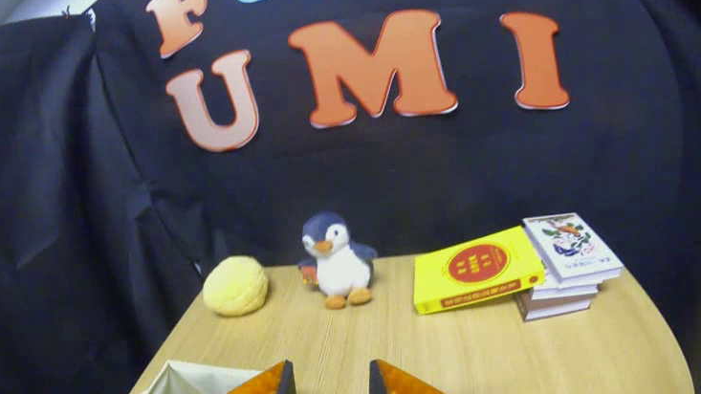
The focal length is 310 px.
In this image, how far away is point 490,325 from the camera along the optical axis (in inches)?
19.61

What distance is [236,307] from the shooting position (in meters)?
0.644

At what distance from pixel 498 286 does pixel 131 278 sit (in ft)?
3.713

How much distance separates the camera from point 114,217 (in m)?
0.860

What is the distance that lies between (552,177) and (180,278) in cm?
129.0

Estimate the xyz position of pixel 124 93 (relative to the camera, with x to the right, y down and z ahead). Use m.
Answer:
(-0.777, -0.462, 0.847)

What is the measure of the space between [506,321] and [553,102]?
1.926ft

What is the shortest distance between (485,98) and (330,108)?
373 millimetres

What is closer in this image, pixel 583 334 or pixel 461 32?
pixel 583 334

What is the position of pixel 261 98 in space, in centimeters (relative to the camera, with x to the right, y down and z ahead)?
(-22.7, -30.3, 77.2)

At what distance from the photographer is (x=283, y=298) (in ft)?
2.318

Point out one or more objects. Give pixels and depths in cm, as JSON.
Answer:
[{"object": "yellow book", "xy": [477, 270], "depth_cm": 57.4}, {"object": "plush penguin", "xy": [336, 259], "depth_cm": 65.1}, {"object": "storage box", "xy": [176, 392], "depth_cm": 33.0}, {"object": "round yellow bun-like toy", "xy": [235, 284], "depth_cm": 64.9}, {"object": "tabletop", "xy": [471, 369], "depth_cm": 41.7}]

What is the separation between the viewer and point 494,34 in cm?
58.6

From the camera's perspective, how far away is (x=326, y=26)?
0.650m

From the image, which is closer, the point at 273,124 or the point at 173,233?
the point at 273,124

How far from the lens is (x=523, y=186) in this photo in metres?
0.716

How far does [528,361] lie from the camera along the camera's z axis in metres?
0.395

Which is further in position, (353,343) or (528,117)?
(528,117)
